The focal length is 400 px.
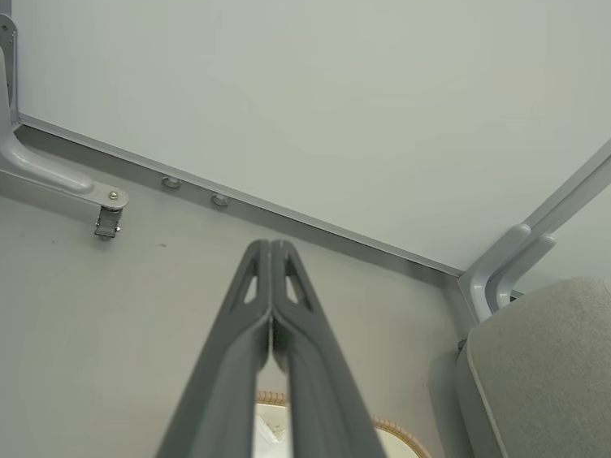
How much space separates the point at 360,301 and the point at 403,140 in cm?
33.7

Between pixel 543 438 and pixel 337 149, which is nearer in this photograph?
pixel 543 438

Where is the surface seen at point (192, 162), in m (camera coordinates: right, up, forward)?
(-0.216, 0.130, 0.759)

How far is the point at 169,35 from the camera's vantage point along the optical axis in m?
0.620

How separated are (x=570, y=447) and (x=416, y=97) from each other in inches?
21.54

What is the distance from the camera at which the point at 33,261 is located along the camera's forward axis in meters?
0.584

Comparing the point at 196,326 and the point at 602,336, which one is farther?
the point at 196,326

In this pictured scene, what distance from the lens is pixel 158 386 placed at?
53.3cm

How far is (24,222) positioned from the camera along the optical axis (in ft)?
2.059

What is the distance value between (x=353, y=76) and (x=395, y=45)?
7.5 cm

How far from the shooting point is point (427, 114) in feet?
2.342

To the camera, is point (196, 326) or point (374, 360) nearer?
point (196, 326)

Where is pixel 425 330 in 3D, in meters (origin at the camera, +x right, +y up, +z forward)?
(0.261, -0.222, 0.877)

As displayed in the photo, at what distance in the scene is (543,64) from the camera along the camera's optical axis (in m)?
0.666

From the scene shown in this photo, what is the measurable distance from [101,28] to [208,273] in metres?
0.442

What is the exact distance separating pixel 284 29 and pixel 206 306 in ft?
1.522

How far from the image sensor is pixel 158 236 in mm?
741

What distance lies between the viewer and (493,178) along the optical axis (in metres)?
0.796

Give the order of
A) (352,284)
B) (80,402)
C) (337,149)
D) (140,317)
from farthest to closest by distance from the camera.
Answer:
(352,284) > (337,149) > (140,317) > (80,402)

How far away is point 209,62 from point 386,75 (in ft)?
0.943

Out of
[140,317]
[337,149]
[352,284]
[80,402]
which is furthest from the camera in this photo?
[352,284]

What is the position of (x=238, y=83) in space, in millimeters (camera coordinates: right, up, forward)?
(-112, 244, 671)

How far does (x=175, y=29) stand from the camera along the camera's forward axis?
0.615 meters
